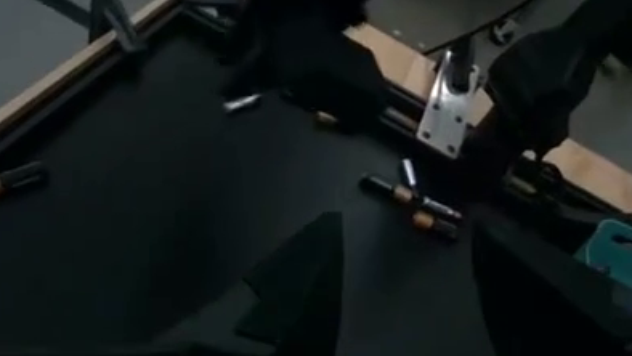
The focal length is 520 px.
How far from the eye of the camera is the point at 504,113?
493mm

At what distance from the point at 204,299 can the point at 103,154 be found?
0.148 m

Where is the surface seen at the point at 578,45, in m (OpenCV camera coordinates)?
(0.233, -0.117, 0.437)

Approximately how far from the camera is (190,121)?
1.596 feet

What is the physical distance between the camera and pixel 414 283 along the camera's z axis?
0.460 metres

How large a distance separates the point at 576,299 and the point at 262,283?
0.043 meters

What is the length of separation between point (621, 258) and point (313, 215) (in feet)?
1.092

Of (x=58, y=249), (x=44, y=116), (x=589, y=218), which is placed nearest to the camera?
(x=58, y=249)

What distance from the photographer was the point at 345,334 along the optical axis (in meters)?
0.411

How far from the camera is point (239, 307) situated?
68mm

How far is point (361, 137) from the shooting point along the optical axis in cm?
54.7

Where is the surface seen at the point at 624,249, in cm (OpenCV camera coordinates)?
(32.3, 7.5, 52.2)

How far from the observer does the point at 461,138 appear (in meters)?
0.565

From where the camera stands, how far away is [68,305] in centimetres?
36.2

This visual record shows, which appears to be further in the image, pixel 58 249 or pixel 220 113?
pixel 220 113

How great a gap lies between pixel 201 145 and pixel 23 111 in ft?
0.456

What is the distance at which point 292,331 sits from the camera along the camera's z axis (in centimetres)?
6.3

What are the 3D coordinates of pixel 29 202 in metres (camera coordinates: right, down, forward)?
(-0.207, 0.017, 0.395)

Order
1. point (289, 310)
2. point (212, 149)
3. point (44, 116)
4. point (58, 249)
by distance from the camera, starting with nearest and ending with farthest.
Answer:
1. point (289, 310)
2. point (58, 249)
3. point (44, 116)
4. point (212, 149)

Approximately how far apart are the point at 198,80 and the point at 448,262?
299mm

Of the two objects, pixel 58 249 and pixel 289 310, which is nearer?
pixel 289 310

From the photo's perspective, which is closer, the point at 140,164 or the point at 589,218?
the point at 140,164

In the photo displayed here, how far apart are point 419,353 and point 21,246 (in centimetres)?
30.4
